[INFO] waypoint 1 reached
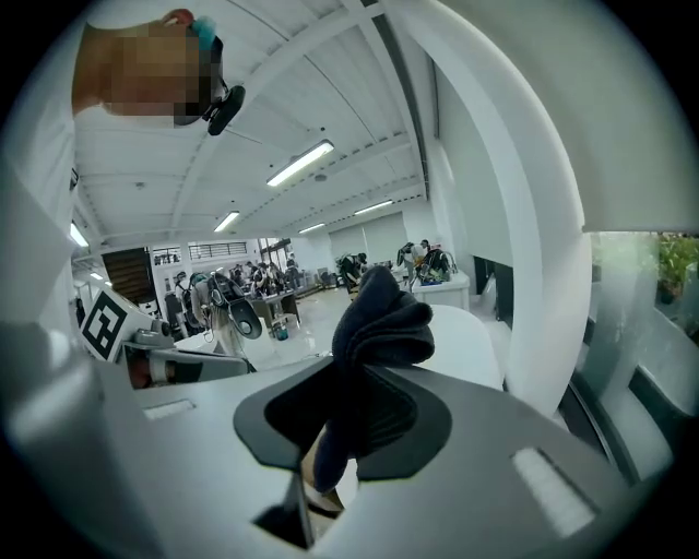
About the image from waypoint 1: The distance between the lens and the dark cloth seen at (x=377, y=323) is 0.3 feet.
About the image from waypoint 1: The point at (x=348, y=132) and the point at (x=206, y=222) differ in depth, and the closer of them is the point at (x=348, y=132).
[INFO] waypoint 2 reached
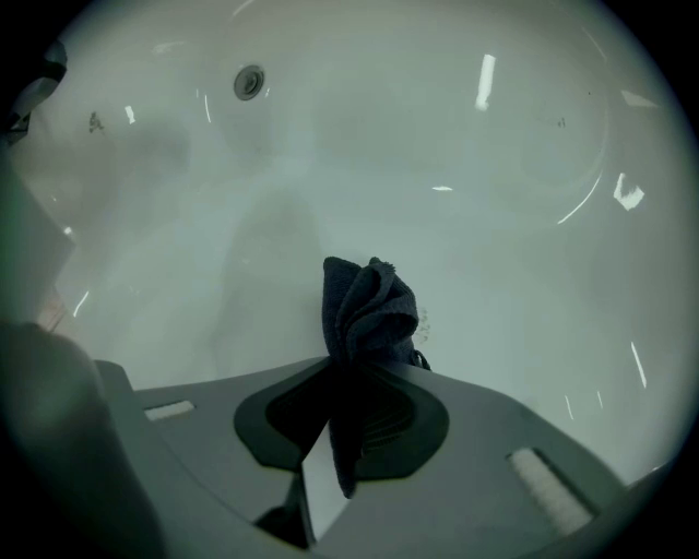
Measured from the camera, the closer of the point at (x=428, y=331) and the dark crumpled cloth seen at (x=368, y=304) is the dark crumpled cloth seen at (x=368, y=304).
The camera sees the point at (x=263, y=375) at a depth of 0.2 feet.
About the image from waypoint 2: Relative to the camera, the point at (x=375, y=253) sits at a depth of 0.6 feet.
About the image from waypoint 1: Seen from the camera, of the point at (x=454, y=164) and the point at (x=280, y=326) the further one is the point at (x=280, y=326).
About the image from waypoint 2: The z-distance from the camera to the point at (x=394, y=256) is 0.6 feet.
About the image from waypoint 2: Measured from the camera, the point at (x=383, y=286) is 0.3 feet away.
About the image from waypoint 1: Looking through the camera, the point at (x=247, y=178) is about 7.7 feet away.
